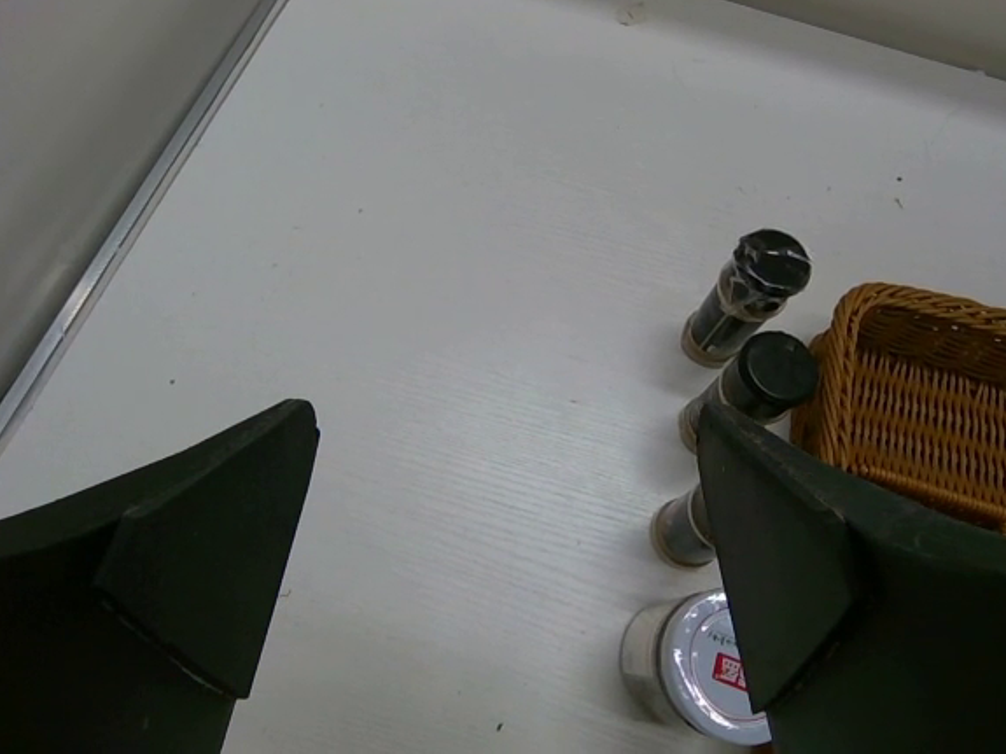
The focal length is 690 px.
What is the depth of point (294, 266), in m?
0.449
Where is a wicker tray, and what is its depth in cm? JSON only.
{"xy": [957, 403], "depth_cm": 44.5}
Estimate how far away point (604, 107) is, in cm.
53.2
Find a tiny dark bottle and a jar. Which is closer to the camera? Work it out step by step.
Tiny dark bottle: at (768, 272), depth ≈ 35.7 cm
Jar: at (683, 667), depth ≈ 28.4 cm
Depths: 28.4 < 35.7
Closer to the camera: jar
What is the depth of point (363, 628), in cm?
36.2
